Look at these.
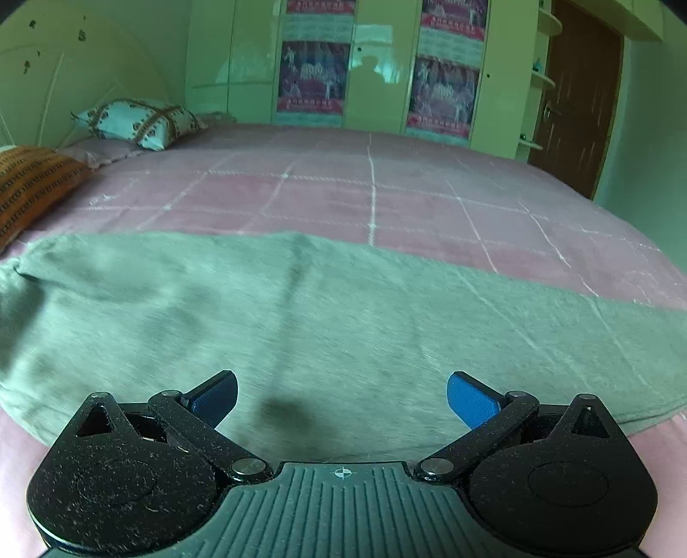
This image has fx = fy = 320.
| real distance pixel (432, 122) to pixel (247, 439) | 183 centimetres |
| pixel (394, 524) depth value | 4 centimetres |
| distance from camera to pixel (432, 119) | 157 centimetres |
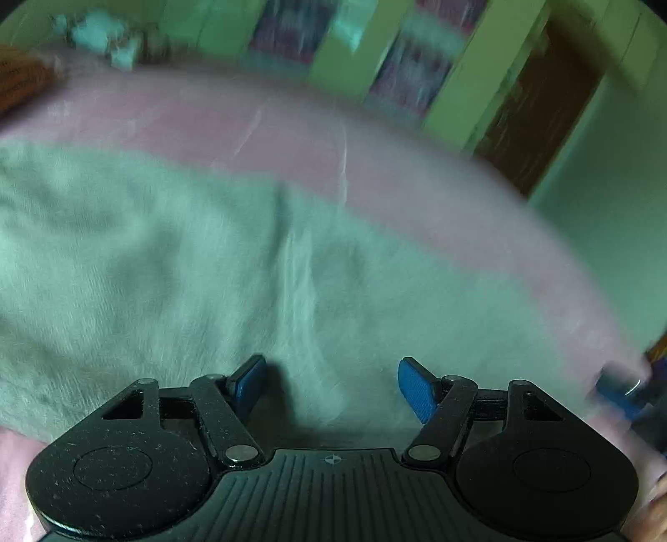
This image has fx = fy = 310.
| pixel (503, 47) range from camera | 114 centimetres |
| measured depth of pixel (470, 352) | 20 centimetres |
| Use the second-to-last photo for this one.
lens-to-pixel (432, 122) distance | 157 centimetres |
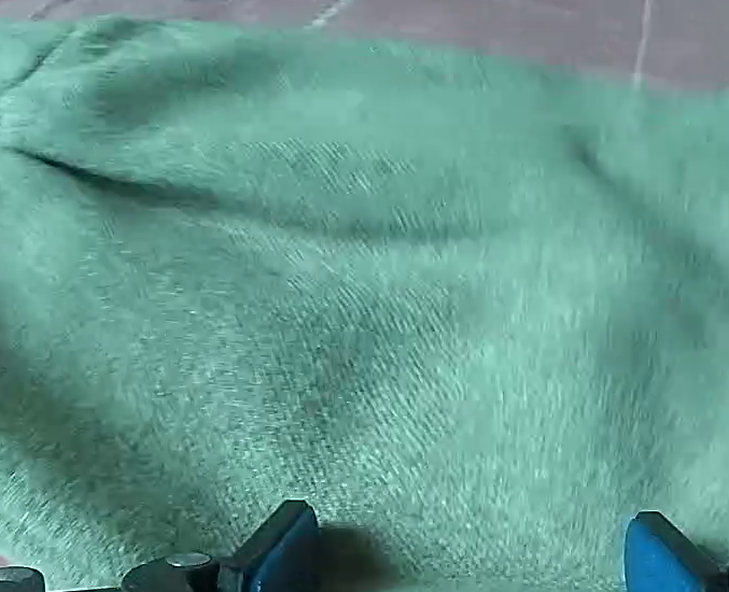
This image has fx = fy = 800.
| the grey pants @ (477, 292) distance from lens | 20 centimetres |
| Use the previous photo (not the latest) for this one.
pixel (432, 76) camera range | 139 centimetres |
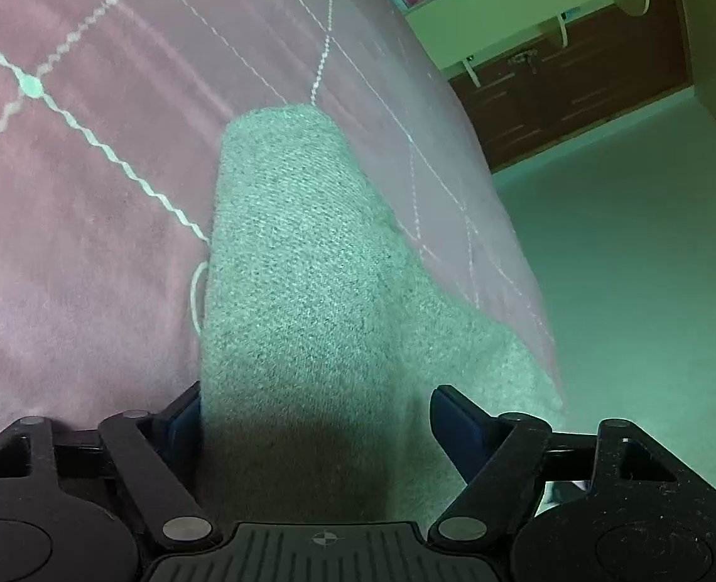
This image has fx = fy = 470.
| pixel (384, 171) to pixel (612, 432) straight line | 29 centimetres |
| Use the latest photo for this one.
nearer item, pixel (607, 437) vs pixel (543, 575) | pixel (543, 575) |
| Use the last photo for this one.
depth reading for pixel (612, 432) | 9 centimetres |
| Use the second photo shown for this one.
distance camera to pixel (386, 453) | 6 centimetres |
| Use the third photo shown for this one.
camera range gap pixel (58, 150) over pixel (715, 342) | 3 centimetres |
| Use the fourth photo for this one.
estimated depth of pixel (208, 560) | 5 centimetres |
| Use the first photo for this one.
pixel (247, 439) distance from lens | 14 centimetres |
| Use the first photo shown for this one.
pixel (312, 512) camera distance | 5 centimetres |
